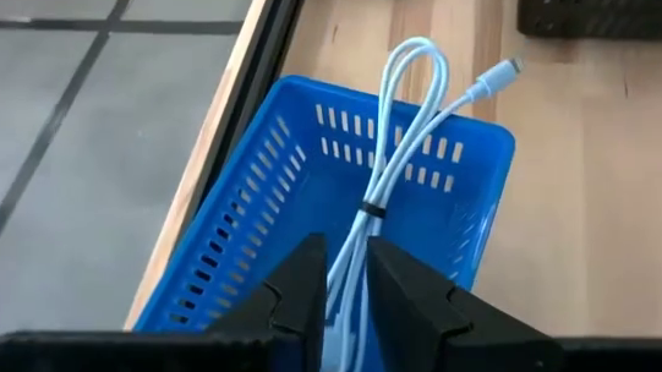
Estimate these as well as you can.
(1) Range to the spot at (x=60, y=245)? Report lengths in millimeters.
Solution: Approximately 1193 mm.
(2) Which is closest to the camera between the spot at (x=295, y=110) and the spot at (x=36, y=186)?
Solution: The spot at (x=295, y=110).
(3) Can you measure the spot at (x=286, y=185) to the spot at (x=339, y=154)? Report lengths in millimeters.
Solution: Approximately 34 mm.
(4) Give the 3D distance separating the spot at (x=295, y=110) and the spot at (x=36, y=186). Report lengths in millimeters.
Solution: Approximately 1512 mm.
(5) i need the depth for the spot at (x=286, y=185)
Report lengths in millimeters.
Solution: Approximately 224 mm.
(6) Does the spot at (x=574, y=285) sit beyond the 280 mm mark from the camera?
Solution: No.
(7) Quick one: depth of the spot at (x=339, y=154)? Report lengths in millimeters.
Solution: Approximately 223 mm.
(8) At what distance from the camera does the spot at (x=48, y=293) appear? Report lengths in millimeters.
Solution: Approximately 1125 mm.
